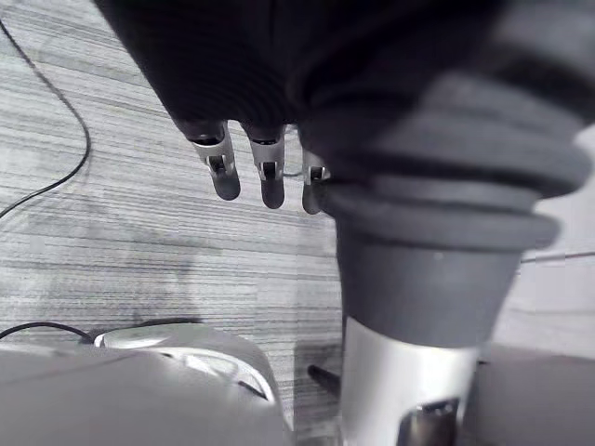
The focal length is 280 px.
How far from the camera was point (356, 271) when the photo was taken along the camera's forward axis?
0.211 feet

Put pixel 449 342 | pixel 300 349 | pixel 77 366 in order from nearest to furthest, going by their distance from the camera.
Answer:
1. pixel 449 342
2. pixel 77 366
3. pixel 300 349

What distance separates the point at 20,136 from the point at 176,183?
258mm

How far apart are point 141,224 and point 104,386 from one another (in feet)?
1.580

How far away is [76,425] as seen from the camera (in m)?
0.102

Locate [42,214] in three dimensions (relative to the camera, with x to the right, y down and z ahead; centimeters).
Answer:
(-45.1, -3.2, 48.0)

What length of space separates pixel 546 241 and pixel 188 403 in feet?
0.519

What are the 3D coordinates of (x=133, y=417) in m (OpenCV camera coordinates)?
(-0.068, 0.073, 0.111)

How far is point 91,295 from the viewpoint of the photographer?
491mm

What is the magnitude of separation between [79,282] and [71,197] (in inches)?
6.02

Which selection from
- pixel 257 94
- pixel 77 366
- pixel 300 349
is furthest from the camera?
pixel 300 349

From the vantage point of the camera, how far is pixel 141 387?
133 mm

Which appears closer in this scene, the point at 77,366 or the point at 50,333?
the point at 77,366

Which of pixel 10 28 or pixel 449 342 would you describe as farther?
pixel 10 28

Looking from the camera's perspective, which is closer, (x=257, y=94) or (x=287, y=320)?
(x=257, y=94)

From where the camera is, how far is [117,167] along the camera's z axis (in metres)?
0.538

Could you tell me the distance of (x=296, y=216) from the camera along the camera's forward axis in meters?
0.672

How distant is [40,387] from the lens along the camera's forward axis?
109mm

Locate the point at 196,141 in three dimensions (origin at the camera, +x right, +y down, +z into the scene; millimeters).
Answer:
(-50, -42, 128)

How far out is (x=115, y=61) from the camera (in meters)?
0.563

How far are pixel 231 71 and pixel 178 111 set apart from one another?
0.100ft

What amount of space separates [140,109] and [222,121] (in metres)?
0.591

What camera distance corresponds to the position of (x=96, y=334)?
19.12 inches
